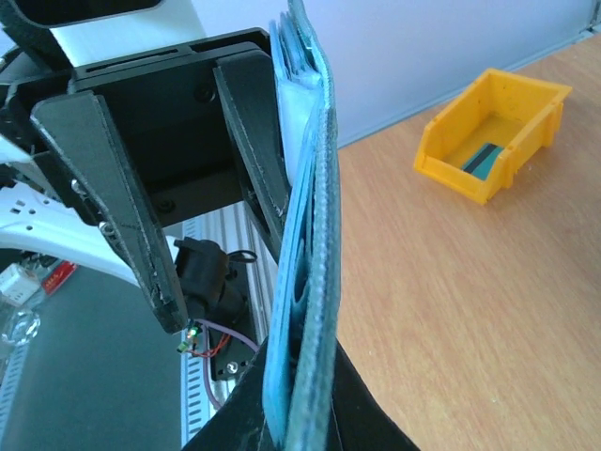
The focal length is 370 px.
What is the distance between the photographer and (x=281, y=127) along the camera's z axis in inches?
4.62

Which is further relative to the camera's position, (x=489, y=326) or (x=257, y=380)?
(x=489, y=326)

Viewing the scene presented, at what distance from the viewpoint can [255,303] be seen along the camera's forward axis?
550 mm

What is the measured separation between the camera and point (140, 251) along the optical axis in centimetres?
9.5

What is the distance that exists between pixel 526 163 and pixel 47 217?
609 mm

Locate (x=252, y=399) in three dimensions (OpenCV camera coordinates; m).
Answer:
(-0.008, 0.029, 0.061)

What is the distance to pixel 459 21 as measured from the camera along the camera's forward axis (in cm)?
61.4

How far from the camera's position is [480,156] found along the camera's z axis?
549 mm

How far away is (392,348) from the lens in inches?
17.44

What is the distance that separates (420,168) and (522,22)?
35.7cm

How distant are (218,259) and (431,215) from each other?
30.3 cm

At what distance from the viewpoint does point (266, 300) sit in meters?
0.55

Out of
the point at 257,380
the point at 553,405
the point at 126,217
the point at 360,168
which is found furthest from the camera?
the point at 360,168

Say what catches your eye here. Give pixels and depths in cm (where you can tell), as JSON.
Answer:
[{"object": "dark flat card", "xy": [481, 160], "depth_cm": 54.3}, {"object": "card holder", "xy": [315, 235]}]

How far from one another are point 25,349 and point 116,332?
21.8 centimetres

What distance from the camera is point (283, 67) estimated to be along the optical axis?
0.12 metres

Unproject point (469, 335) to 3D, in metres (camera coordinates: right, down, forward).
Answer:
(0.195, 0.129, 0.418)

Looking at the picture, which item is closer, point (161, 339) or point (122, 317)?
point (161, 339)
